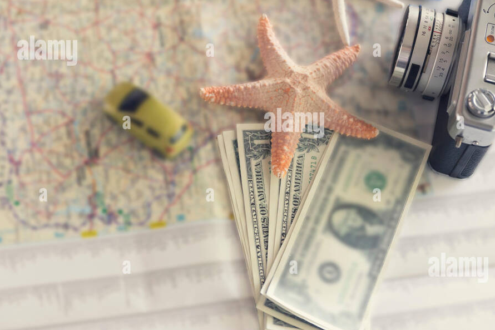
Q: Give your best guess for how wide the camera lens seen at column 424, row 51 is. Answer in centimeters. Roughly is fine.
A: 6 centimeters
Q: If you measured straight from the camera lens seen at column 424, row 51 to the one dollar bill seen at column 345, row 232 with a ruler, what would you get (centimeters)? Roughly is fine.
A: 14 centimeters
Q: Which of the two, the large orange starfish seen at column 293, row 94 or the one dollar bill seen at column 345, row 232, is bigger when measured along its longest axis?
A: The one dollar bill
Q: What width must the gripper clear to close on the one dollar bill seen at column 345, row 232 (centimeters)? Roughly is fine.
A: 7 centimeters
